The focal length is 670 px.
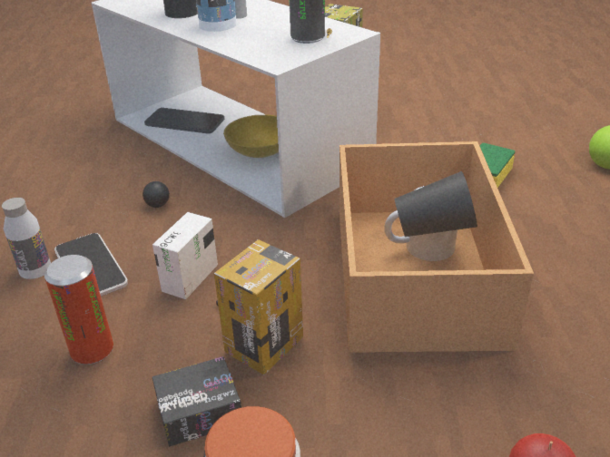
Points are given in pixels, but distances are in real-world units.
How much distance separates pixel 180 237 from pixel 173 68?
0.625 m

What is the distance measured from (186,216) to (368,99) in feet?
1.187

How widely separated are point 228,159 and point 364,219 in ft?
0.983

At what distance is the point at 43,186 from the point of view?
1144 millimetres

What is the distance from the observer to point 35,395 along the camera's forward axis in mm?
768

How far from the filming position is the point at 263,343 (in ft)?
2.492

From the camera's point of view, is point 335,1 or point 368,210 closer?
point 368,210

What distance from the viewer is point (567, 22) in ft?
5.634

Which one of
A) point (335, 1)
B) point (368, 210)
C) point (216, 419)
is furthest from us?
point (335, 1)

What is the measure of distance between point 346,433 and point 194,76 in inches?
37.12

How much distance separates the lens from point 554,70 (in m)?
1.477

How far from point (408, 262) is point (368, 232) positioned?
89mm

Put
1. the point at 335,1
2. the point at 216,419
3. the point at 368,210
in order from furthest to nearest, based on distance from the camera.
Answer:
the point at 335,1 → the point at 368,210 → the point at 216,419

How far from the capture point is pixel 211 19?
1.049m

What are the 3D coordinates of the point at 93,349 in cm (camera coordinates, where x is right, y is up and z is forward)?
(-25.2, -14.4, 79.0)

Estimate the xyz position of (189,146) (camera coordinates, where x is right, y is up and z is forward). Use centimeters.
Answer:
(-21.4, 15.2, 123.5)

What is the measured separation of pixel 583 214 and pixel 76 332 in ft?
2.465

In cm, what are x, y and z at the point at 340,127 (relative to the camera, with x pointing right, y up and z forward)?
(5.6, 15.9, 105.4)

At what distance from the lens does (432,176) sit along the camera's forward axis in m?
1.009

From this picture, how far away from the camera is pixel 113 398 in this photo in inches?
30.02

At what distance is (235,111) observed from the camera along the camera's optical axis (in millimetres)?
1346
